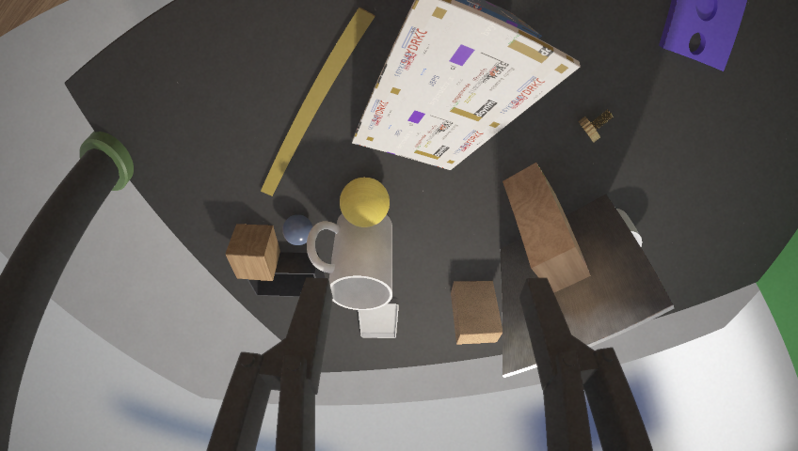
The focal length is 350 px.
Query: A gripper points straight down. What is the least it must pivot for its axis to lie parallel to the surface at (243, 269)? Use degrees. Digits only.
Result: 90
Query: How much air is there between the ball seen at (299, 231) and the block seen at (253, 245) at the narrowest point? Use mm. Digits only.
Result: 24
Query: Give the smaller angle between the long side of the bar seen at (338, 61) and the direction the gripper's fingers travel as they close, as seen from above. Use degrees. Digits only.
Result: 57
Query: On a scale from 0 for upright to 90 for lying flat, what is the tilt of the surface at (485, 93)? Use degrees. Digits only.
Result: 60
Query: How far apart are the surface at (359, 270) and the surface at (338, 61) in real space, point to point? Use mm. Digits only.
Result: 213
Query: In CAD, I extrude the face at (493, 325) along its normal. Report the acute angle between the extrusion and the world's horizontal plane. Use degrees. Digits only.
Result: 0
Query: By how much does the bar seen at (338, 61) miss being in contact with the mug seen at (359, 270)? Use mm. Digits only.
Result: 66
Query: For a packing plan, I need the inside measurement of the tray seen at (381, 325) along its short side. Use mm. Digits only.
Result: 68
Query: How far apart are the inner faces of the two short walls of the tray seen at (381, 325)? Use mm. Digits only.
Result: 138
